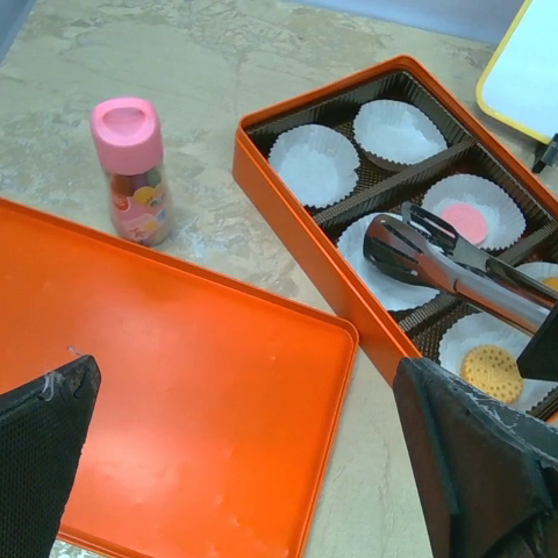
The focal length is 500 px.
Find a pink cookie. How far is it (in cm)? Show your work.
Pixel: (473, 226)
Endpoints: (449, 206), (485, 235)
Size in pixels = √((485 − 449)² + (235 − 206)²) = 46 px
Physical size ≈ 4.1 cm
Distance from the camera = focal length × physical size ÷ size in pixels = 500 × 4.1 ÷ 46 = 44.6 cm
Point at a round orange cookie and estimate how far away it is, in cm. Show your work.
Pixel: (491, 371)
Endpoints: (467, 354), (522, 388)
Size in pixels = √((522 − 467)² + (388 − 354)²) = 65 px
Physical size ≈ 4.7 cm
Distance from the camera = focal length × physical size ÷ size in pixels = 500 × 4.7 ÷ 65 = 36.2 cm
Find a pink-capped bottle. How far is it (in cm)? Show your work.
Pixel: (127, 138)
Endpoints: (107, 177), (162, 166)
Size in pixels = √((162 − 107)² + (177 − 166)²) = 56 px
Physical size ≈ 3.6 cm
Distance from the camera = focal length × physical size ÷ size in pixels = 500 × 3.6 ÷ 56 = 32.1 cm
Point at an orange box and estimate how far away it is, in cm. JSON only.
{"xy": [401, 334], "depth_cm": 33.5}
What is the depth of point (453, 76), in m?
0.555
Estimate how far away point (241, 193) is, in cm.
44.2
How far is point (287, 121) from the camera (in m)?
0.434
